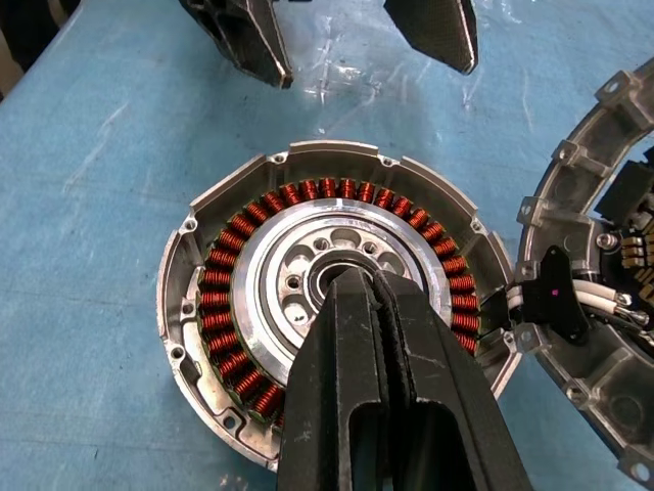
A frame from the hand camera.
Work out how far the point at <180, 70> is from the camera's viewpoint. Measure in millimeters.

196

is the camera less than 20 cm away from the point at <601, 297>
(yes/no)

yes

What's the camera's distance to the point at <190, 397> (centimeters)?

8.8

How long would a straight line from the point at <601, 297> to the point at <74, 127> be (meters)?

0.197

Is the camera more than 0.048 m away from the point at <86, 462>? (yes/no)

yes

